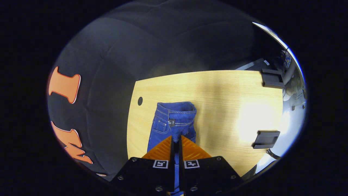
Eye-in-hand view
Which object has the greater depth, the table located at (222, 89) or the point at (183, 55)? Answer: point at (183, 55)
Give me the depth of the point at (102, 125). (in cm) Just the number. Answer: 38.5
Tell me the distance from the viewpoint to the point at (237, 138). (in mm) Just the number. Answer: 163
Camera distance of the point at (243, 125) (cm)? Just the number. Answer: 16.3
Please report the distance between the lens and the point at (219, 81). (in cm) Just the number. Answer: 23.6
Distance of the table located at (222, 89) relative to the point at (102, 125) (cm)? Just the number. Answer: 65.3
